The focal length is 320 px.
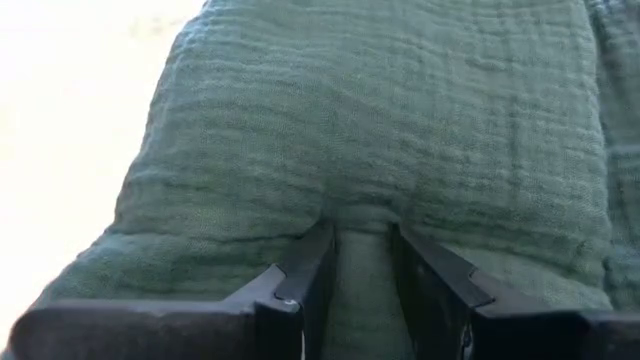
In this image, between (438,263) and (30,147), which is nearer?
(438,263)

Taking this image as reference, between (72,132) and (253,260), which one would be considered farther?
(72,132)

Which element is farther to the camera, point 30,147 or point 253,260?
point 30,147

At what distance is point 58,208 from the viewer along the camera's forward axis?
0.12 meters

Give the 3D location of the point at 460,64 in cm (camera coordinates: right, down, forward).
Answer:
(5.6, -4.8, 13.0)

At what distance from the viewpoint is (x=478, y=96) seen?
0.407 feet

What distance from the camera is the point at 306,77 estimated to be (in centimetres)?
11.7

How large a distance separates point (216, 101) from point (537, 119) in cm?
11.9

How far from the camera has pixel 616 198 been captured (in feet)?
0.38

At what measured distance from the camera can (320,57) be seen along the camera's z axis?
122 millimetres

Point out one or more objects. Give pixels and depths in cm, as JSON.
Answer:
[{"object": "olive cloth", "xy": [362, 216], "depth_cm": 11.1}]

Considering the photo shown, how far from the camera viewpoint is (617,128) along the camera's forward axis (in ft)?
0.42

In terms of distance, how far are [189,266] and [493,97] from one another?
124 millimetres

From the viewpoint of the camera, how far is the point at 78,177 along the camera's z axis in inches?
5.02

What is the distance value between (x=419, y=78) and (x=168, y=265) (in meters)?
0.11

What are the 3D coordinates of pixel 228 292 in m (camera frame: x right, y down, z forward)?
(-0.029, 0.034, 0.100)

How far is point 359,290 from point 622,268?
87mm

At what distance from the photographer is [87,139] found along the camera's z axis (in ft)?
0.45
